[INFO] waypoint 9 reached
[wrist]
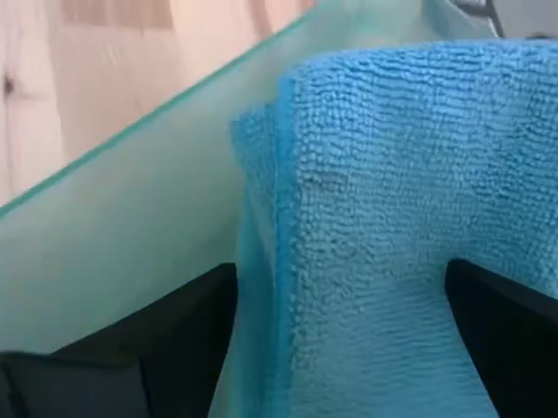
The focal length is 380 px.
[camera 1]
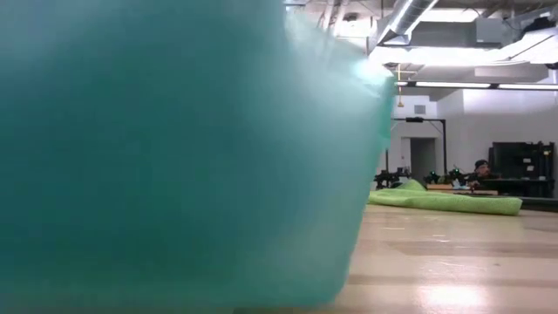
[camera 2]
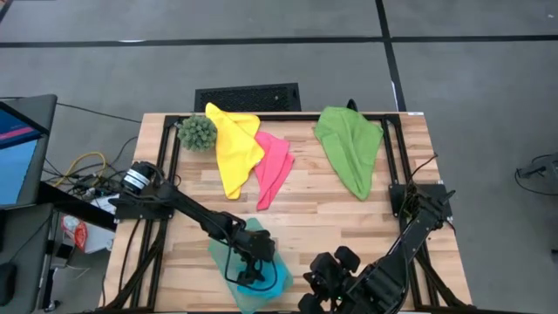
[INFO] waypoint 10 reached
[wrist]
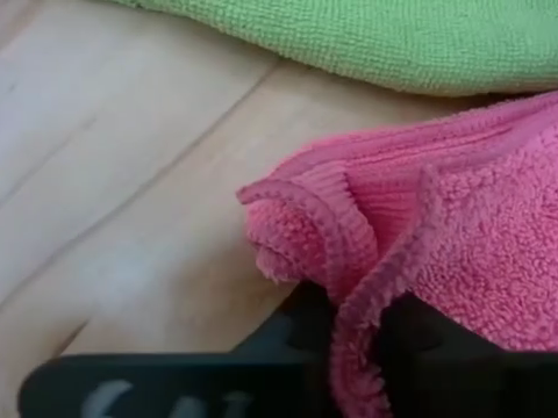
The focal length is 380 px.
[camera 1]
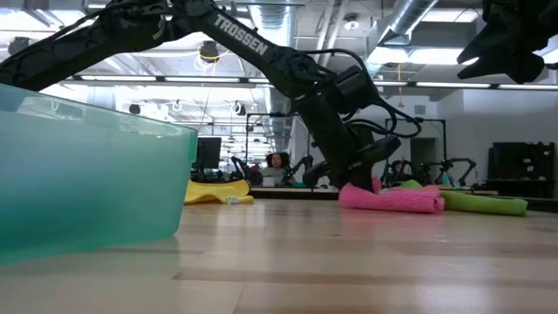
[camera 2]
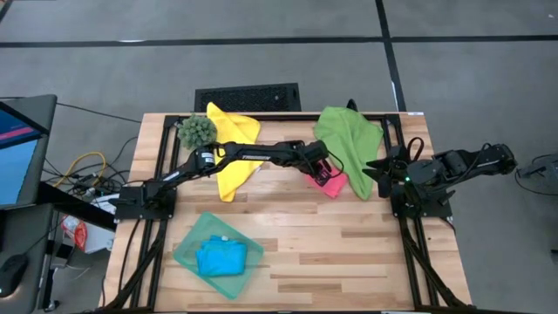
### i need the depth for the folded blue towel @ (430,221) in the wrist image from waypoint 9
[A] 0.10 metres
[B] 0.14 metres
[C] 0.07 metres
[A] 0.10 metres

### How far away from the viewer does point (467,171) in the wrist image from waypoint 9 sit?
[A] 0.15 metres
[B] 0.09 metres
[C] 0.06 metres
[B] 0.09 metres

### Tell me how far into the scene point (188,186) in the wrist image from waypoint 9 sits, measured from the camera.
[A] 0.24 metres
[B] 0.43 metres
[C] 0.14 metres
[C] 0.14 metres

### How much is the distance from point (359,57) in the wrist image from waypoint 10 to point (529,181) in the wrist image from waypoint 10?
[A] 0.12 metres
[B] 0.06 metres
[B] 0.06 metres

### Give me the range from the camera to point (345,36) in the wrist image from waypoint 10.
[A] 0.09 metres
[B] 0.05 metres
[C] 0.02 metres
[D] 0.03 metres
[A] 0.09 metres

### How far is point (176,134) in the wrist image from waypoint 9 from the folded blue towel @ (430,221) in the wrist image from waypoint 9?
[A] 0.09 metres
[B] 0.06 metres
[A] 0.09 metres

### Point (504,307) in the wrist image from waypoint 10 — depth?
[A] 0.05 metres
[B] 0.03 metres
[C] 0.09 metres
[C] 0.09 metres

